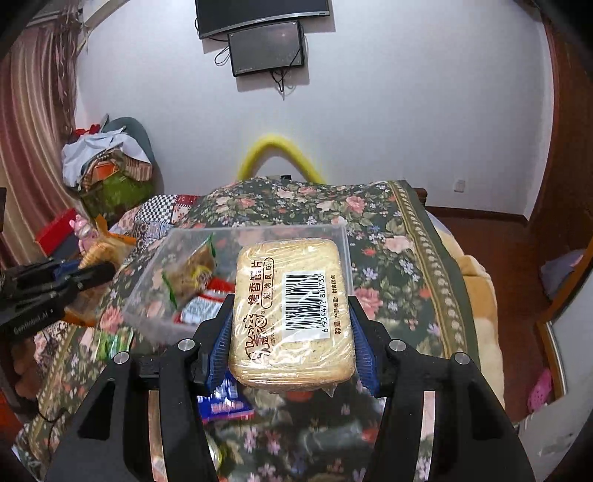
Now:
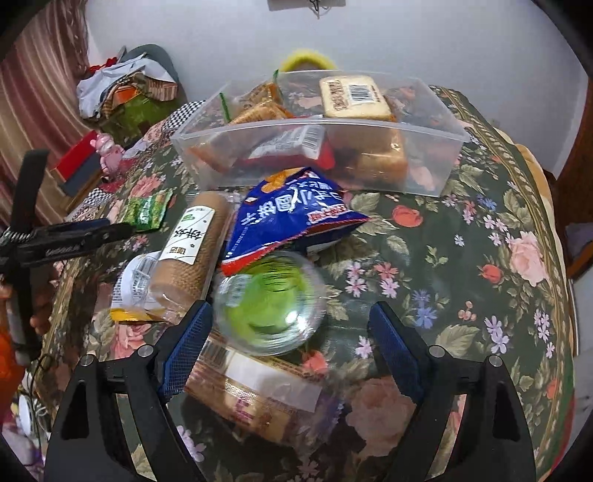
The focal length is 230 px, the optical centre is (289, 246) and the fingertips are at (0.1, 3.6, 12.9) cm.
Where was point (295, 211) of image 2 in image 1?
[204, 402]
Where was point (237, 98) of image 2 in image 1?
[177, 265]
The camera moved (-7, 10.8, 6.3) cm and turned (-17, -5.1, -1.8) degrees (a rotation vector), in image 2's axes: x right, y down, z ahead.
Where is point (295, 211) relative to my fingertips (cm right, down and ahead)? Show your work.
Same point in image 1: (204, 402)
Lens distortion: too large to triangulate
Estimated depth: about 14.0 cm
Right of the camera = (x - centre x) * depth / focal length = (295 - 289) * 14.0 / 230 = 0.4 cm
Down from the camera = (y - centre y) * depth / focal length = (211 - 246) * 14.0 / 230 = -2.1 cm
From the fingertips = (right, down, depth) - fingertips = (0.4, -2.1, 14.0) - (0.1, 3.6, 12.9) = (0.3, -5.7, 1.1) cm
Would closing now pinch that exact spot? no
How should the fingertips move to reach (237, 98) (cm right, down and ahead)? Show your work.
Same point in image 1: (177, 265)
Lens distortion: too large to triangulate
Estimated depth: about 21.6 cm
Right of the camera: about -6.0 cm
Down from the camera: about -16.7 cm
From the fingertips = (right, down, depth) - fingertips = (-6.0, -16.7, 21.6) - (0.1, 3.6, 12.9) = (-6.1, -20.3, 8.7) cm
Would closing now pinch that exact spot? no
